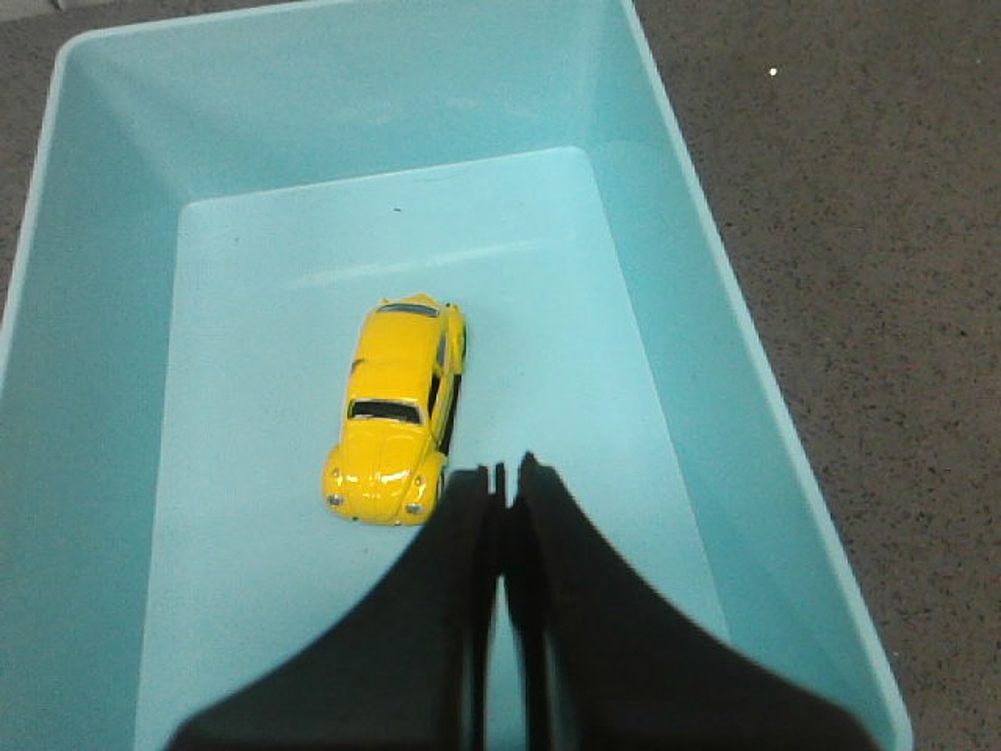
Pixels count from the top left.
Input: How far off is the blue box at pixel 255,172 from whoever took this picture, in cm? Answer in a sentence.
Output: Looking through the camera, the blue box at pixel 255,172 is about 40 centimetres away.
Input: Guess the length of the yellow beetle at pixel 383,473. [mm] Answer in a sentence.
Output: The overall length of the yellow beetle at pixel 383,473 works out to 98 millimetres.
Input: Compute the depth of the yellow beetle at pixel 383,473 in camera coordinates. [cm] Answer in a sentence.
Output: From the viewpoint of this photo, the yellow beetle at pixel 383,473 is 30 centimetres away.
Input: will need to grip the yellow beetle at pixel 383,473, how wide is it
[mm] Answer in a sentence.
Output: For the yellow beetle at pixel 383,473, the width is 46 millimetres.
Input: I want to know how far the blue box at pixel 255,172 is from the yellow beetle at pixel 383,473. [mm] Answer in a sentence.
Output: The blue box at pixel 255,172 and the yellow beetle at pixel 383,473 are 189 millimetres apart.
